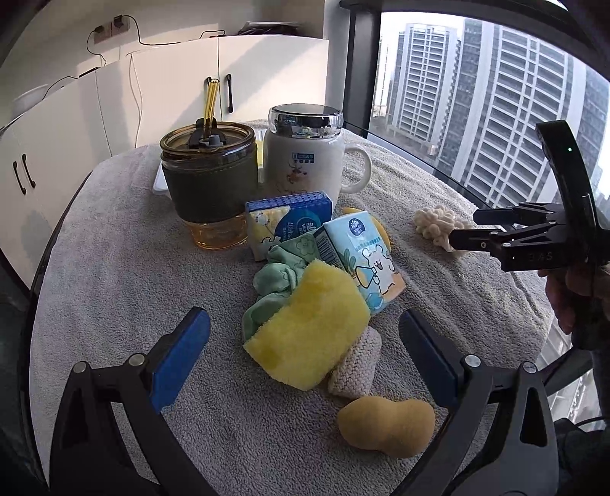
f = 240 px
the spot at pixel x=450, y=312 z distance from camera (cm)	18
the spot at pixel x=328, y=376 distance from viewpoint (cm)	14
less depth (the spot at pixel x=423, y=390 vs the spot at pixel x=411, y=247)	spot at pixel x=423, y=390
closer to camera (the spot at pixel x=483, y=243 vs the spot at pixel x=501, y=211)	spot at pixel x=483, y=243
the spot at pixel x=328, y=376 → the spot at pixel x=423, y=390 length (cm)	7
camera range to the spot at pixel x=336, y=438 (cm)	11
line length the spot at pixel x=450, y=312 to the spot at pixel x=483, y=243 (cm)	7
